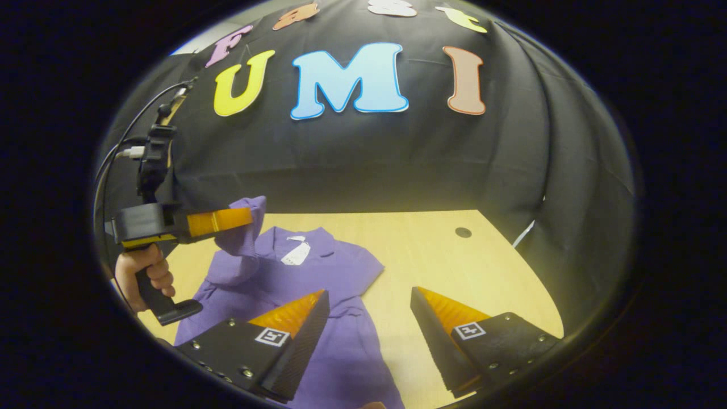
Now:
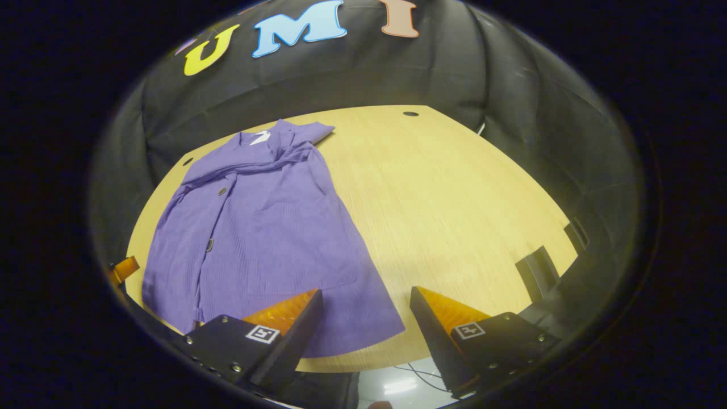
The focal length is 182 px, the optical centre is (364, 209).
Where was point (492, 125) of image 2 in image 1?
[538, 233]
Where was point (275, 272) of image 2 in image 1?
out of view
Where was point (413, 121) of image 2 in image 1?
[469, 249]
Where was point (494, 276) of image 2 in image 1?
out of view
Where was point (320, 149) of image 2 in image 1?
[366, 300]
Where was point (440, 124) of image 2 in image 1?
[495, 251]
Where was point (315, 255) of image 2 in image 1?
out of view
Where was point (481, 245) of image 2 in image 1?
out of view
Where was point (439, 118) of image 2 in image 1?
[493, 236]
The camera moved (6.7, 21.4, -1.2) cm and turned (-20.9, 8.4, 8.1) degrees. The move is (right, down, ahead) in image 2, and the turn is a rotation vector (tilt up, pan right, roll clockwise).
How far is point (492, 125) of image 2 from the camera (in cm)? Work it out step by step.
Same point in image 1: (538, 233)
Lens distortion: too large to triangulate
Depth by eye ≈ 53.5 cm
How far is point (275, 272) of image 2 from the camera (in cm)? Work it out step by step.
Same point in image 1: out of view, so can't triangulate
Depth by eye ≈ 16.1 cm
